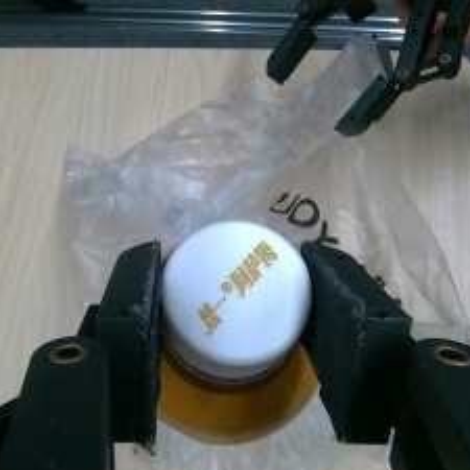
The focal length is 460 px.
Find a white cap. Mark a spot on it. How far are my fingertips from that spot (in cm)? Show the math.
Where the fingertips would meet: at (230, 280), depth ≈ 11.4 cm
White cap: at (237, 295), depth ≈ 8.9 cm
Ahead = object depth - fingertip depth = 8.9 - 11.4 = -2.5 cm
Right of the fingertips ≈ -0.1 cm
Down from the fingertips ≈ 0.1 cm
Distance = √(ahead² + right² + down²) = √((-2.5)² + (-0.1)² + 0.1²) = 2.5 cm
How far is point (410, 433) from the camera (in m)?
0.070
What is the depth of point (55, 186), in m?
0.419
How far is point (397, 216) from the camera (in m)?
0.335
